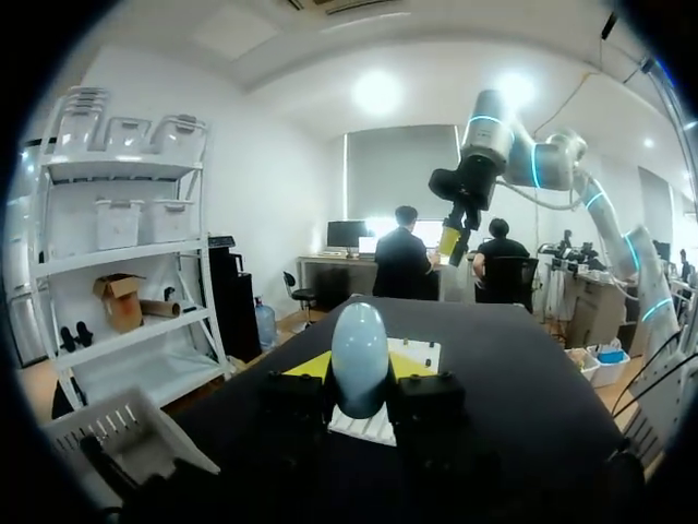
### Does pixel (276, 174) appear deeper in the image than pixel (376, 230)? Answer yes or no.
no

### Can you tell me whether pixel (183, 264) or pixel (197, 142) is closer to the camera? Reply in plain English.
The closer one is pixel (197, 142).

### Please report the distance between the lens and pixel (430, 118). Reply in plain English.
Approximately 2.38m.

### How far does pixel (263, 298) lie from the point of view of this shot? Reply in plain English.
Maybe 2.27m.

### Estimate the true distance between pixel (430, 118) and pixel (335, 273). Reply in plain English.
My estimate is 2.47m.

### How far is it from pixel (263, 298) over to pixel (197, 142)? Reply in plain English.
My estimate is 1.69m.

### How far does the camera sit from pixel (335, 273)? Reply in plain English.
I'd say 3.19m.

